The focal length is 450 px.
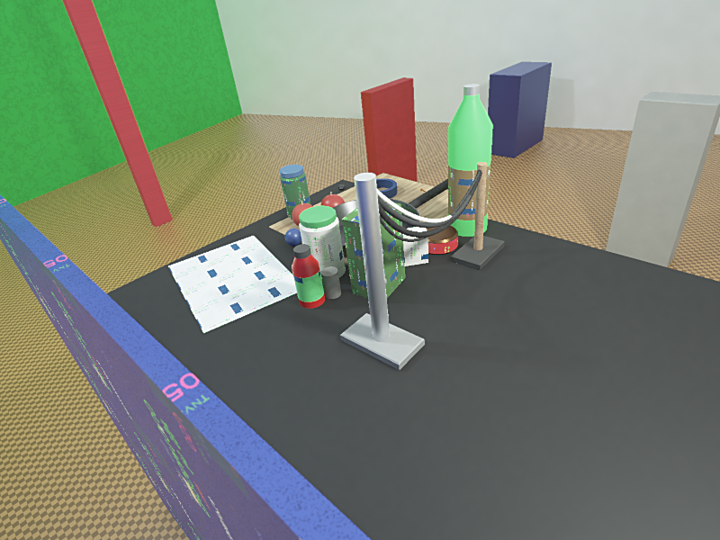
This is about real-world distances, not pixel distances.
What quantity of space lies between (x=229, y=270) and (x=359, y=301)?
328mm

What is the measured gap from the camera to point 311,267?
804 mm

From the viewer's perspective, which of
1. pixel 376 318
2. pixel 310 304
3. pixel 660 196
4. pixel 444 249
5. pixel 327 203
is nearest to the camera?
pixel 376 318

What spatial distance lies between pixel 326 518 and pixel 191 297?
788mm

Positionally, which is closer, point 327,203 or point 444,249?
point 444,249

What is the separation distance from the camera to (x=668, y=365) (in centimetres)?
64.3

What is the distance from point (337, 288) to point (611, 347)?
46.6cm

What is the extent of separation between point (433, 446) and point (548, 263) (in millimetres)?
483

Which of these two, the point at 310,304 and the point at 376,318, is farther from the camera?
the point at 310,304

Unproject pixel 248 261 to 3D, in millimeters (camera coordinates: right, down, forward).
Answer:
(-251, -19, 1015)

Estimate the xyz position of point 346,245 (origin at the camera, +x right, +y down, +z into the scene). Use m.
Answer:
(-0.023, -0.045, 0.809)

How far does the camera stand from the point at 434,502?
0.513 meters

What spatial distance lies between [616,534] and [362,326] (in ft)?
1.426

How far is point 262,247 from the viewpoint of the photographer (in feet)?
3.483

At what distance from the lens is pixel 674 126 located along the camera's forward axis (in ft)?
5.575

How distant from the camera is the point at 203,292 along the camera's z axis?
0.927 meters

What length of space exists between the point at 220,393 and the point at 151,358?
406 mm

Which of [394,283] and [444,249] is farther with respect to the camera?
[444,249]

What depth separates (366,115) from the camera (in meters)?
2.591

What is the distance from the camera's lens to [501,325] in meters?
0.751

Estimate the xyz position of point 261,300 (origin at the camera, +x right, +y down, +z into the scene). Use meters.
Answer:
(-0.194, 0.059, 0.884)

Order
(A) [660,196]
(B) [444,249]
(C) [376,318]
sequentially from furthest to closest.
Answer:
(A) [660,196] > (B) [444,249] > (C) [376,318]

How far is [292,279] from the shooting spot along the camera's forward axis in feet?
3.064
